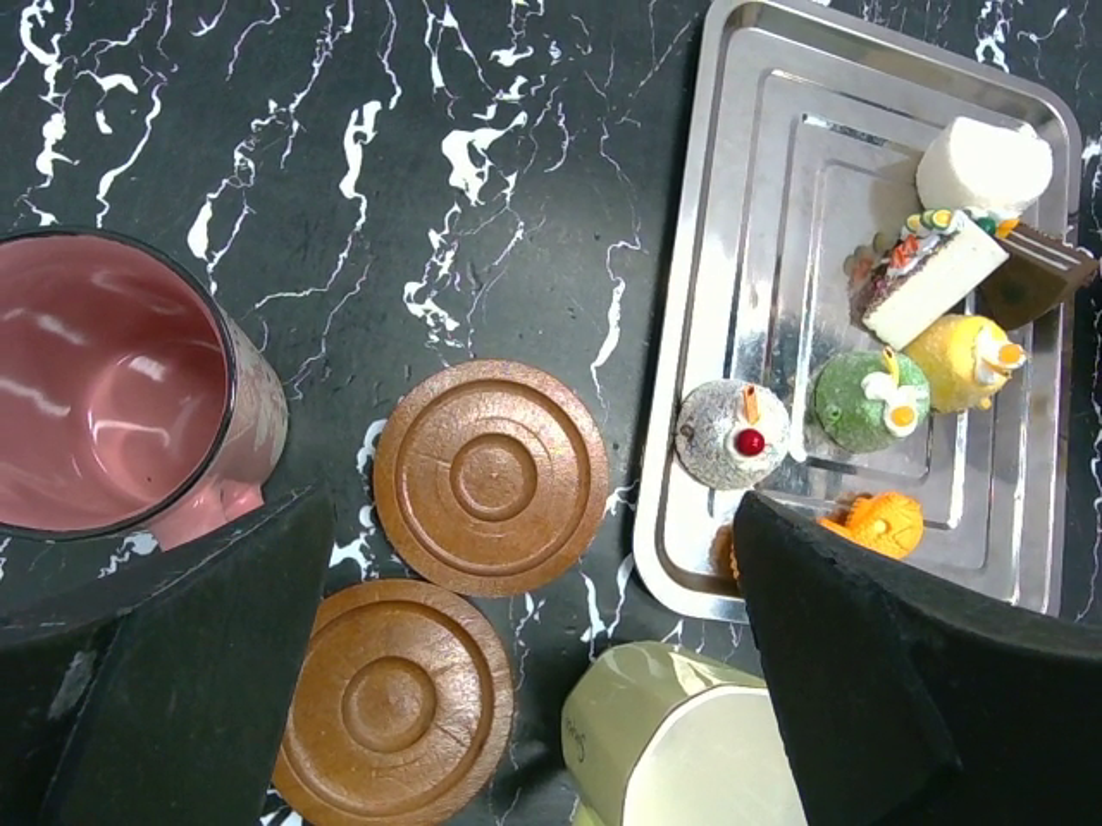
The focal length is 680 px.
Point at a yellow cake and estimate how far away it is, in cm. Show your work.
Position in the image: (966, 353)
Edge pixels: (928, 329), (992, 393)
Apparent size = sqrt((992 - 928)**2 + (393 - 329)**2) = 91 px
True size ~ 4.7 cm
Distance from the camera = focal length * true size / apparent size = 680 * 4.7 / 91 = 35.1 cm
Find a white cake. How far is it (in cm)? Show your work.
Position in the image: (982, 167)
Edge pixels: (980, 213), (990, 126)
Apparent size = sqrt((990 - 980)**2 + (213 - 126)**2) = 88 px
True size ~ 4.9 cm
Distance from the camera = focal length * true size / apparent size = 680 * 4.9 / 88 = 37.9 cm
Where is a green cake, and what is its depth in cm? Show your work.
Position in the image: (870, 394)
Edge pixels: (866, 352), (878, 450)
Apparent size = sqrt((878 - 866)**2 + (450 - 352)**2) = 99 px
True size ~ 5.1 cm
Distance from the camera = focal length * true size / apparent size = 680 * 5.1 / 99 = 35.0 cm
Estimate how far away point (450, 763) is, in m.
0.293
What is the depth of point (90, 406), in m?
0.273
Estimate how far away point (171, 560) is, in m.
0.098
